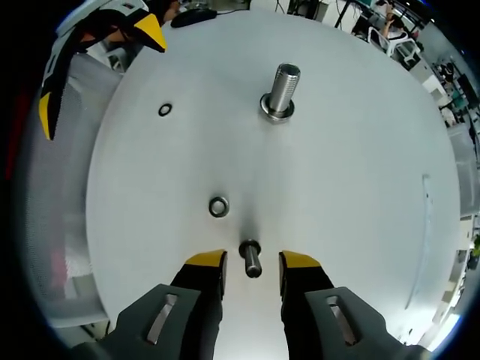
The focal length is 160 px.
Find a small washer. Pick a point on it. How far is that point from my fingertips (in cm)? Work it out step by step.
Where the fingertips would meet: at (250, 256), depth ≈ 12.5 cm
Small washer: at (219, 208), depth ≈ 14.4 cm
Ahead = object depth − fingertip depth = 14.4 − 12.5 = 1.9 cm
Right of the fingertips ≈ -2.8 cm
Down from the fingertips ≈ -3.9 cm
Straight-line distance = √(ahead² + right² + down²) = √(1.9² + (-2.8)² + (-3.9)²) = 5.2 cm
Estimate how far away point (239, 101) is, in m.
0.16
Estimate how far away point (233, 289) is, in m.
0.13
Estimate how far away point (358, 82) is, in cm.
18.3
